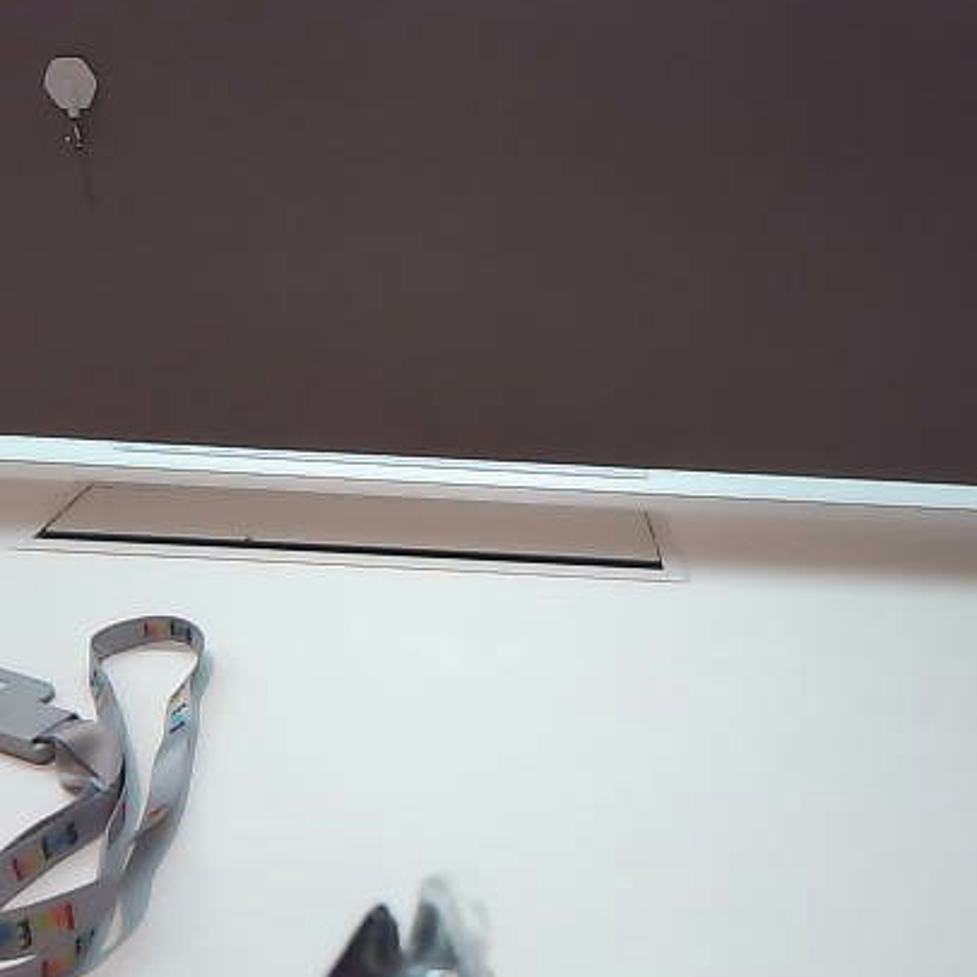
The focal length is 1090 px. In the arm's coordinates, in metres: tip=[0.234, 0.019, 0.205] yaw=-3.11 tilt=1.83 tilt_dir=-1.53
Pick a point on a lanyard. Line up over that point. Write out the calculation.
Lanyard: pixel (51, 937)
Where the gripper would land: below the image
Error right in the image ≈ -0.125 m
Error up in the image ≈ 0.196 m
Image right, in the arm's axes = (cos(yaw), sin(yaw)) = (cos(-3.11), sin(-3.11)) = (-1.000, -0.032)
Image up, in the arm's axes = (-sin(yaw), cos(yaw)) = (0.032, -1.000)
Move = error right · image right + error up · image up = -0.125 · (-1.000, -0.032) + 0.196 · (0.032, -1.000) = (0.131, -0.192) m
New position = tip + move = (0.234, 0.019) + (0.131, -0.192) = (0.365, -0.173) m
Distance to move = √(0.131² + (-0.192)²) = 0.232 m
Lined up before moving (within 0.02 m)? 0.232 ≥ 0.02, so no
